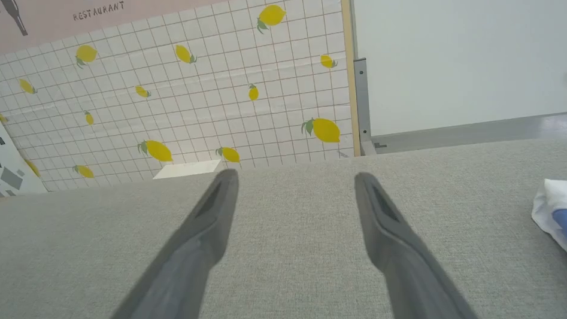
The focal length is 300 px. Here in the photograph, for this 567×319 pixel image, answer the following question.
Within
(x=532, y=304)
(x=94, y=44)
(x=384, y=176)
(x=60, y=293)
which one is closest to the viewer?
(x=532, y=304)

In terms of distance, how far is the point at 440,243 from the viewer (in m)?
0.251

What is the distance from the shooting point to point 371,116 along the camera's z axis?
104.4cm

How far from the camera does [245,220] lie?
0.328 metres

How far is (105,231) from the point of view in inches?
14.33

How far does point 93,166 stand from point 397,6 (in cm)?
118.7

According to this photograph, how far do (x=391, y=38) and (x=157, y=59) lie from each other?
2.387 feet

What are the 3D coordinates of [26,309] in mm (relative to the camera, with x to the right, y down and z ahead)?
(-241, 141, 270)

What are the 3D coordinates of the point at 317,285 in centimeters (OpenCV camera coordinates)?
(2.7, 10.0, 23.6)

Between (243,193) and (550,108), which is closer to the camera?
(243,193)

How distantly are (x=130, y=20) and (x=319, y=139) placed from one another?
648 mm

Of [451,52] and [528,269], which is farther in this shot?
[451,52]

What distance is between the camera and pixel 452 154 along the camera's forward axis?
38.7cm

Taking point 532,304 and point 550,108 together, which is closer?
point 532,304

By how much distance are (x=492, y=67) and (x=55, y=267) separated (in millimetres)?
1177

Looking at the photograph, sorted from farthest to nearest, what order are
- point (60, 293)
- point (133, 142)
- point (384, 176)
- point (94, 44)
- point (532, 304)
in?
1. point (133, 142)
2. point (94, 44)
3. point (384, 176)
4. point (60, 293)
5. point (532, 304)

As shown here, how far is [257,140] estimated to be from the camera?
95.0 cm

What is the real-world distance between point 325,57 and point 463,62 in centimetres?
48.1

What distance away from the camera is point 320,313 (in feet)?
0.706

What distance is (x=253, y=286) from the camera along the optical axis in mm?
246

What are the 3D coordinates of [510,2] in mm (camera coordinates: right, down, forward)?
(672, -464, 827)

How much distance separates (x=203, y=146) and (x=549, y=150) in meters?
0.871

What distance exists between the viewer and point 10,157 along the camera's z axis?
1.113m
